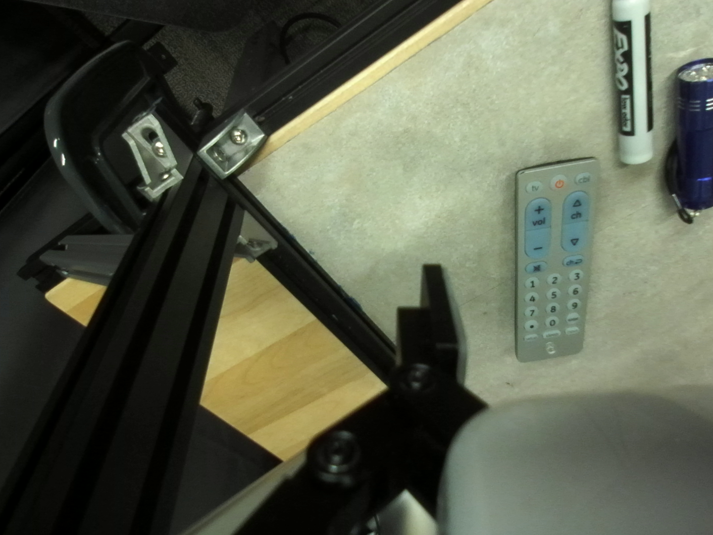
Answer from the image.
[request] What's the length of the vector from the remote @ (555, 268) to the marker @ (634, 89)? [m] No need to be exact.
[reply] 0.11
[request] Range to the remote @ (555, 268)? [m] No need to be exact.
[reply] 0.33
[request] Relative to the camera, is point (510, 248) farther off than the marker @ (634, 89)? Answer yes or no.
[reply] Yes
